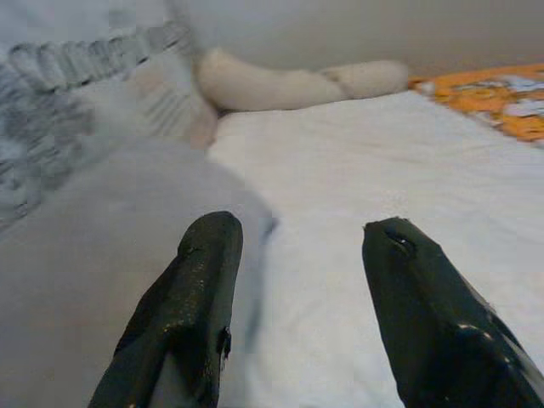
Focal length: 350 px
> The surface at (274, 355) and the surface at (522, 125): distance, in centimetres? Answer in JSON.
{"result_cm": 82.3}
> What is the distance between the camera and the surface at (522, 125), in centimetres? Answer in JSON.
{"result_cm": 82.3}
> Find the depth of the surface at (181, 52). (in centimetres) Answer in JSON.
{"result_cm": 98.1}
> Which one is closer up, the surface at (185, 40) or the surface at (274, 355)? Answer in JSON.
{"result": "surface at (274, 355)"}
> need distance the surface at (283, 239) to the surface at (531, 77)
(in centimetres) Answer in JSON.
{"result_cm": 111.3}
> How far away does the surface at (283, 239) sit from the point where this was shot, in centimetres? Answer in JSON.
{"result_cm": 54.8}
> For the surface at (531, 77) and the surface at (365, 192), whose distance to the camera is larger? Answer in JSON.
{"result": "surface at (531, 77)"}
